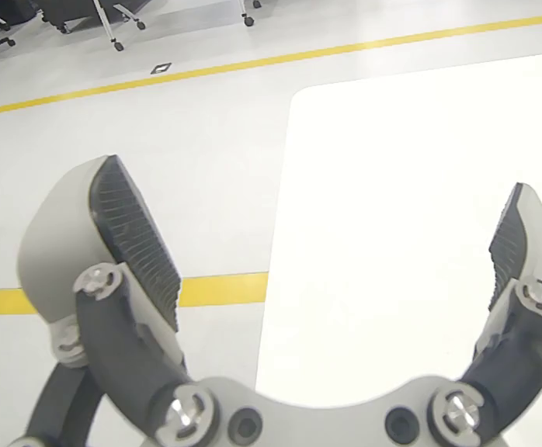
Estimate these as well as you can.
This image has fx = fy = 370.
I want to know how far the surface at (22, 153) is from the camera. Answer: 230.7 centimeters
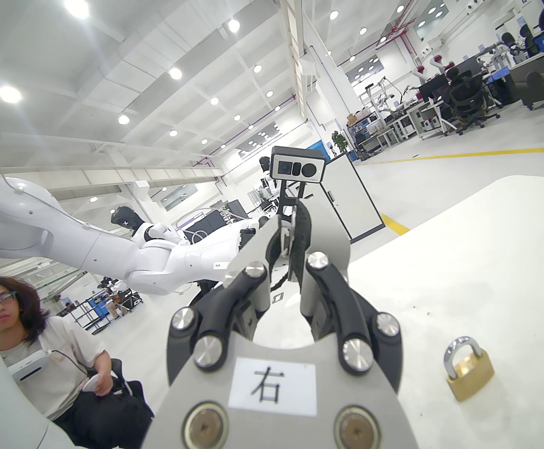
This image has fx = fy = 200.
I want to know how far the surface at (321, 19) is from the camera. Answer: 412.1 centimeters
